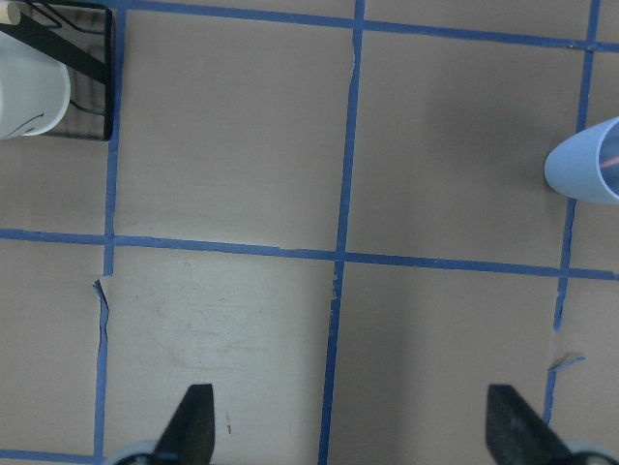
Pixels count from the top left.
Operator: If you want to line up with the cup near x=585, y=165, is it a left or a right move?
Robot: right
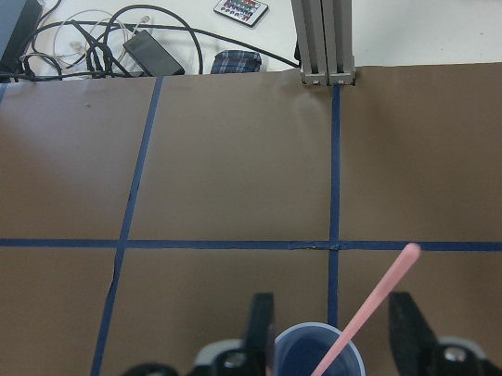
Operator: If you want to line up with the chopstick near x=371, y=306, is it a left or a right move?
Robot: right
